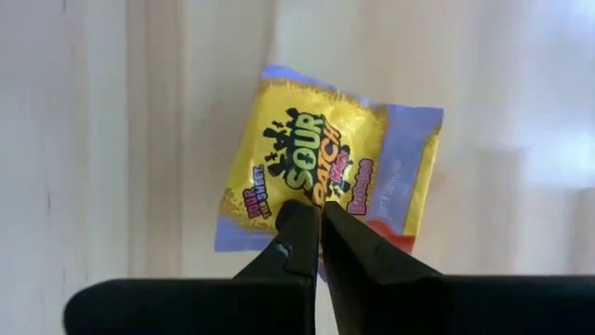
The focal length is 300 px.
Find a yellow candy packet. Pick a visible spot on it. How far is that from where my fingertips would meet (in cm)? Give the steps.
Where the fingertips would meet: pixel (326, 217), depth: about 10.9 cm
Yellow candy packet: pixel (337, 148), depth: about 11.7 cm
Ahead = object depth - fingertip depth = 11.7 - 10.9 = 0.8 cm
Right of the fingertips: about 0.5 cm
Down from the fingertips: about -2.5 cm
Distance = sqrt(ahead^2 + right^2 + down^2) = sqrt(0.8^2 + 0.5^2 + (-2.5)^2) = 2.7 cm
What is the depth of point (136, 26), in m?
0.14
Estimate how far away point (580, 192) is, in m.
0.17
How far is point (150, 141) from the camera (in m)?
0.14
